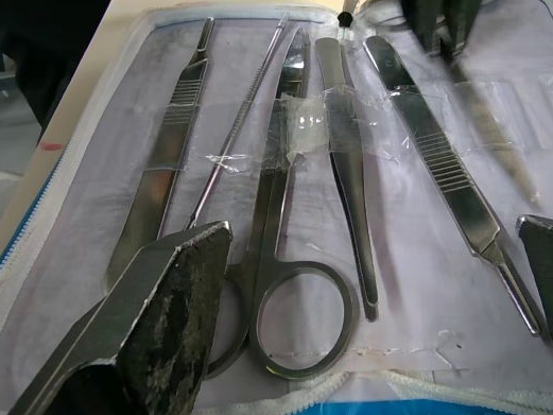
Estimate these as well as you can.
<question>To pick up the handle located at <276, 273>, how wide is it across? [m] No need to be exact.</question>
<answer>0.02 m.</answer>
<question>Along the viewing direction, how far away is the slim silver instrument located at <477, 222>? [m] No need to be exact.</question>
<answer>0.10 m.</answer>
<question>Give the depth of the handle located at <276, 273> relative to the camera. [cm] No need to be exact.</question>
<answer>10 cm.</answer>
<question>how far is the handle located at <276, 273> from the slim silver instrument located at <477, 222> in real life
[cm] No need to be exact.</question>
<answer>5 cm.</answer>
